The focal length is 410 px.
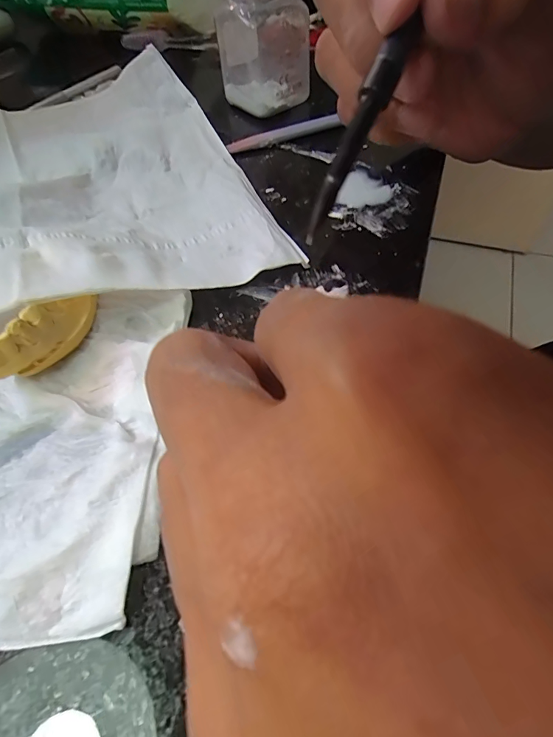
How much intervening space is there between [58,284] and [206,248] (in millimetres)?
59

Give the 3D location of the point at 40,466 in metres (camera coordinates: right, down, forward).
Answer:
(-0.067, 0.027, 0.118)

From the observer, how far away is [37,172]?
19.6 centimetres

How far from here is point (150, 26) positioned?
0.297 metres

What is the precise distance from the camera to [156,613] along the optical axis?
0.098 m

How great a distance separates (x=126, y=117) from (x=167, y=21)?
14.0 cm

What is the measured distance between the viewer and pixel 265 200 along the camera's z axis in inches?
7.25

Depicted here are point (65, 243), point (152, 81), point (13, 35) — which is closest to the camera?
point (65, 243)

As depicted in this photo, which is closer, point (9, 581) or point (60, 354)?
point (9, 581)

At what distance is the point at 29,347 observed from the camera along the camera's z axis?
12.2cm

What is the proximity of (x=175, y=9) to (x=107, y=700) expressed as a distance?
37.4 cm

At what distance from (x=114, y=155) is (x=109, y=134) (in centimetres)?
1.8

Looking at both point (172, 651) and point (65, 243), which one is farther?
point (65, 243)

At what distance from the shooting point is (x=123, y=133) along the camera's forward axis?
210mm

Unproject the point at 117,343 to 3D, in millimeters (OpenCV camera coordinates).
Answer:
(-53, -9, 136)

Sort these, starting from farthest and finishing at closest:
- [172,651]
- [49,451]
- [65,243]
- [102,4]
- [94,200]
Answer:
[102,4] → [94,200] → [65,243] → [49,451] → [172,651]

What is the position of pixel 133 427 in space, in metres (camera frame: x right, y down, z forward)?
(-0.043, 0.017, 0.123)

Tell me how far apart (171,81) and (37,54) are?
0.262 m

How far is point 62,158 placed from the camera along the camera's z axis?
0.200 m

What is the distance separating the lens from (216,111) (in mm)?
348

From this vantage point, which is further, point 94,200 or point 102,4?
point 102,4

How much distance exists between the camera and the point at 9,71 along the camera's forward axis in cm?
34.8

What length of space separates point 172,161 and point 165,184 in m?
0.019
